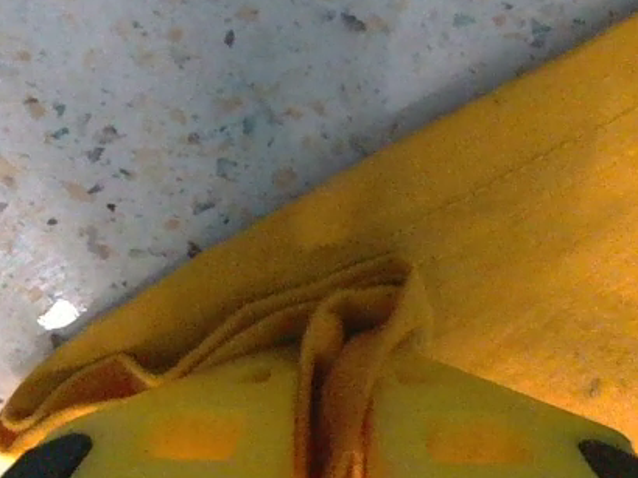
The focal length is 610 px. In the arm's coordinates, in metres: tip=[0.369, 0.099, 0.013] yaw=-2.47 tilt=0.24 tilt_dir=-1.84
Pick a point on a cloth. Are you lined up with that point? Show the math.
Cloth: at (609, 223)
Where the gripper would land: (331, 375)
Error right in the image ≈ 0.041 m
Error up in the image ≈ 0.024 m
Image right, in the arm's axes = (cos(yaw), sin(yaw)) = (cos(-2.47), sin(-2.47)) = (-0.783, -0.622)
Image up, in the arm's axes = (-sin(yaw), cos(yaw)) = (0.622, -0.783)
Move = error right * image right + error up * image up = 0.041 * (-0.783, -0.622) + 0.024 * (0.622, -0.783) = (-0.017, -0.044) m
Target = tip + move = (0.369, 0.099) + (-0.017, -0.044) = (0.352, 0.055) m
Length of the move = sqrt((-0.017)^2 + (-0.044)^2) = 0.047 m
Lined up (within 0.02 m)? 0.047 >= 0.02, so no
